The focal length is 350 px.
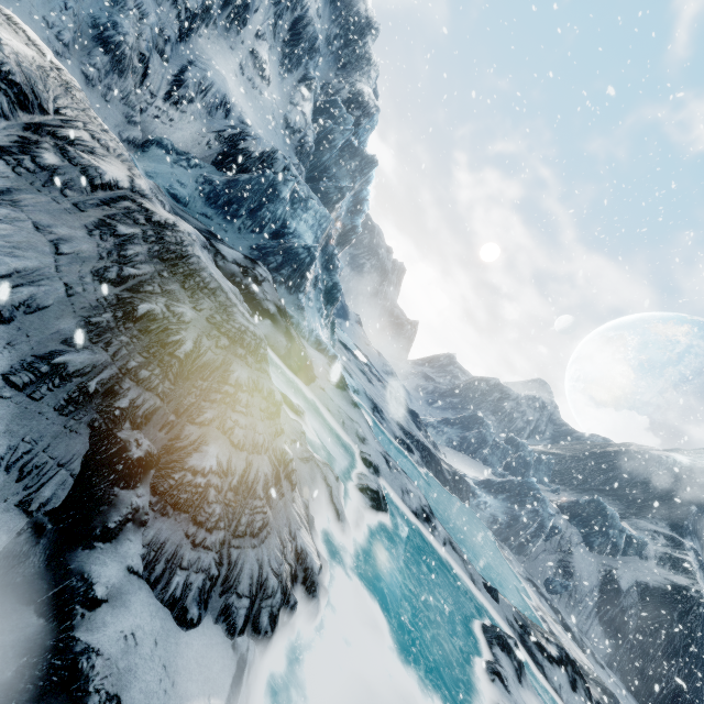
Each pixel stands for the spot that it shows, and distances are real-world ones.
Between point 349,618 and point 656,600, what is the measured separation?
133 feet

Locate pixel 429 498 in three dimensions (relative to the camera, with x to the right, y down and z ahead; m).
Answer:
(3.78, 7.15, 17.14)

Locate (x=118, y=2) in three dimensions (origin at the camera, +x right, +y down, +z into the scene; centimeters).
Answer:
(-802, -1198, 1208)

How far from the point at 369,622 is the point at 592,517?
40929 mm

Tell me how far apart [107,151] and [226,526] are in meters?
5.23

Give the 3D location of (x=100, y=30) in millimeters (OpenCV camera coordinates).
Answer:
(-8323, -10655, 11656)

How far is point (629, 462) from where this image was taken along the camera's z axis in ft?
164

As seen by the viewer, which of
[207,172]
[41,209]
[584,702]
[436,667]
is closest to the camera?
[41,209]

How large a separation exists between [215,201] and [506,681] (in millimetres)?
17862

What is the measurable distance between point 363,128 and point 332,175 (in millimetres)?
7176

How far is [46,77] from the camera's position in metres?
4.57

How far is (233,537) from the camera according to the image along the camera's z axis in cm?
321

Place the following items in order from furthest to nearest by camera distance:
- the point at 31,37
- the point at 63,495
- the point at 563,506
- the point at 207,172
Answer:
1. the point at 563,506
2. the point at 207,172
3. the point at 31,37
4. the point at 63,495

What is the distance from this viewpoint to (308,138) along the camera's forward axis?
94.3 feet

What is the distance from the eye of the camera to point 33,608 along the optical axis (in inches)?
77.7

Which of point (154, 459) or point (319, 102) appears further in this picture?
point (319, 102)

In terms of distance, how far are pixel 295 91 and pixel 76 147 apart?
30368 mm

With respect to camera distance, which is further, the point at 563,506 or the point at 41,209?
the point at 563,506

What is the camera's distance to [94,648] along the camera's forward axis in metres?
1.96

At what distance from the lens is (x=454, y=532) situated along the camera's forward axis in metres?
16.6

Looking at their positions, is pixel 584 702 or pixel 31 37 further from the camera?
pixel 584 702

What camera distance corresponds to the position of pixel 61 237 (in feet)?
11.2

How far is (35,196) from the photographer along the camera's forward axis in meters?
3.53
